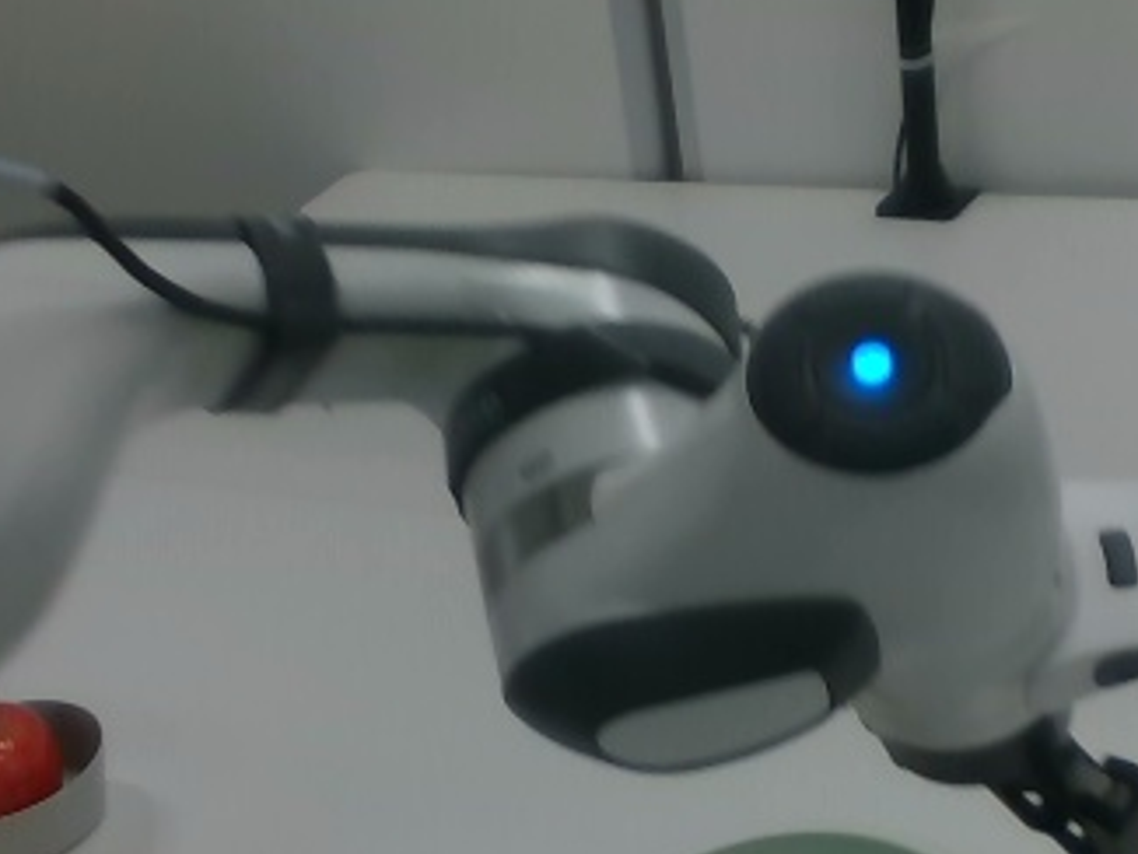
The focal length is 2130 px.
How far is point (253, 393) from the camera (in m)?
0.641
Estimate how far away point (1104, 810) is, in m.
0.757
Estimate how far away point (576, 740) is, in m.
0.629
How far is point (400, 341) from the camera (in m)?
0.644
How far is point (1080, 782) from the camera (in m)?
0.767
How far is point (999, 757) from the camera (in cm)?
73.3
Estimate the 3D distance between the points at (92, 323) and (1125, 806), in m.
0.402
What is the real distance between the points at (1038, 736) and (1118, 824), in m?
0.050
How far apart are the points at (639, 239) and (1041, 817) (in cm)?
27.8
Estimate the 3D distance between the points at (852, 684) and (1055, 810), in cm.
20.1
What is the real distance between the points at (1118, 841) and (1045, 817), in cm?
4.0
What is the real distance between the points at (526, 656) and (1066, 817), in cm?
27.6
